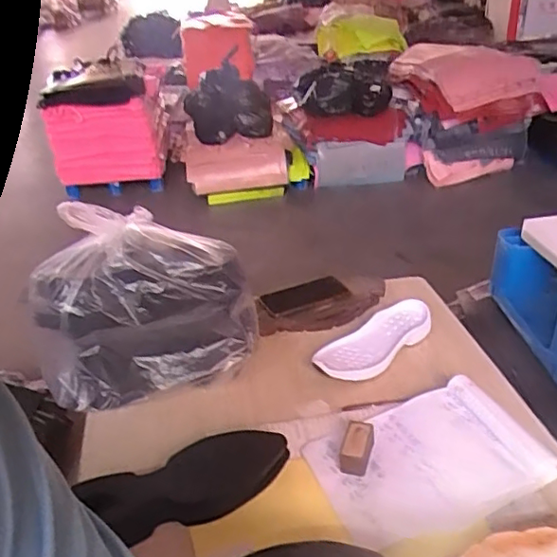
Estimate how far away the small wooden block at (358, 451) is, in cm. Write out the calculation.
Edges: (364, 421), (348, 474)
Real span ~ 7.6 cm
Span in pixels = sqrt((364 - 348)**2 + (474 - 421)**2) = 55 px
Focal length ~ 580 px
Depth = focal length * real span / span in pixels = 580 * 7.6 / 55 = 80.1 cm
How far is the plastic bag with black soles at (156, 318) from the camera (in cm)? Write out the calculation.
Edges: (29, 305), (255, 305)
Real span ~ 33.9 cm
Span in pixels = 255 - 29 = 226 px
Depth = focal length * real span / span in pixels = 580 * 33.9 / 226 = 87.0 cm
